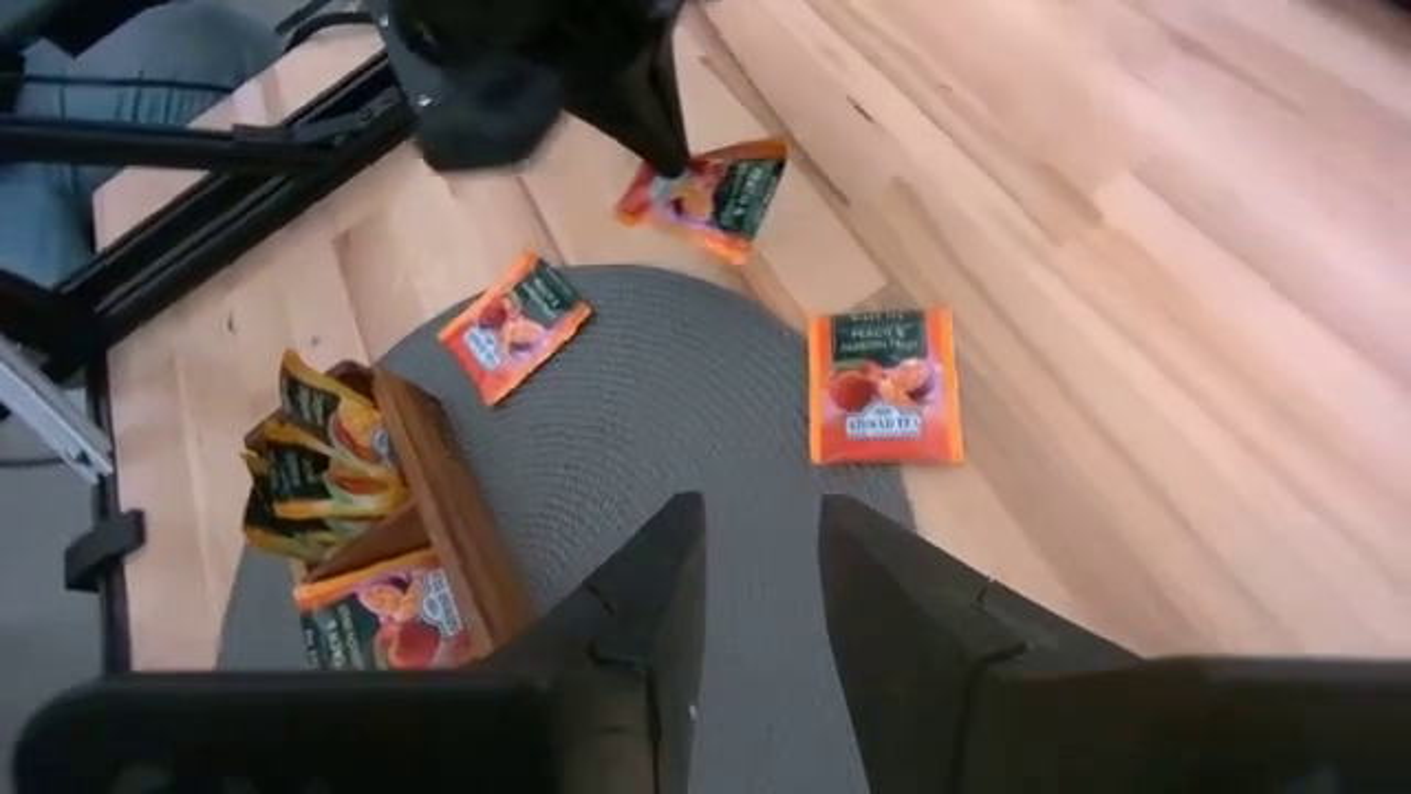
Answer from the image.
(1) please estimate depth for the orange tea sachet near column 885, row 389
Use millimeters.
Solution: Looks like 320 millimeters.
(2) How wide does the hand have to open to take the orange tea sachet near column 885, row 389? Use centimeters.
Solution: Around 6 centimeters, I'd say.
